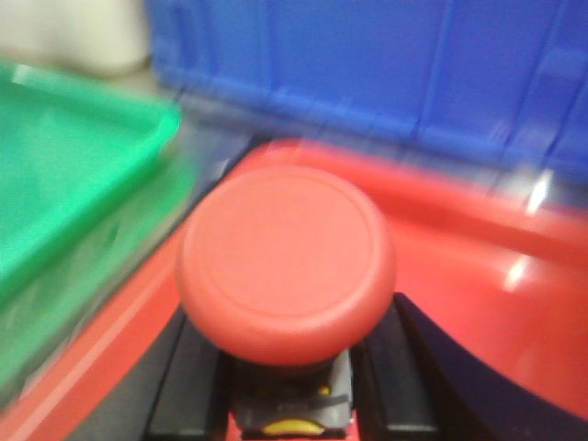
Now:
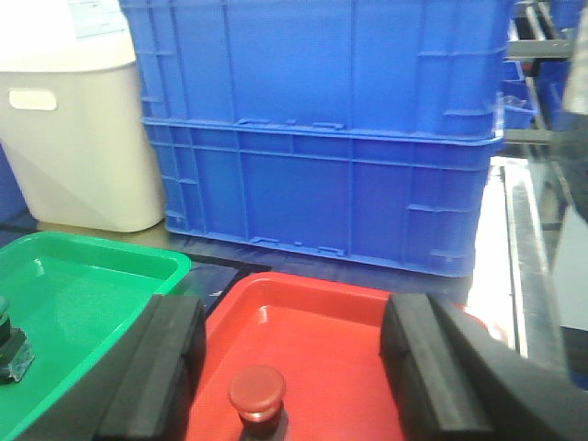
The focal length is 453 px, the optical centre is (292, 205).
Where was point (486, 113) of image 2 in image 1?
out of view
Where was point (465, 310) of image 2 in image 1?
out of view
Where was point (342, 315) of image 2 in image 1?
[411, 221]
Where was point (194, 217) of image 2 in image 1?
[193, 51]
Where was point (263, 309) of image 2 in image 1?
hidden
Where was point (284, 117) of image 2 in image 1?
out of view
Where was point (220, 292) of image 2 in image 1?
[224, 166]
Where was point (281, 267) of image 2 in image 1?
[317, 137]
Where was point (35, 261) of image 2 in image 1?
out of view
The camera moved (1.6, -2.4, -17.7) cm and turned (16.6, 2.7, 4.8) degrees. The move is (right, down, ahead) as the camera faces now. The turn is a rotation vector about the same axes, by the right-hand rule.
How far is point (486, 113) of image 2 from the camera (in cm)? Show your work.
Match in image 1: out of view, so can't triangulate
Depth ≈ 42.2 cm
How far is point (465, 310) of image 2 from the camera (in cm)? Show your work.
Match in image 1: out of view, so can't triangulate
Depth ≈ 45.8 cm
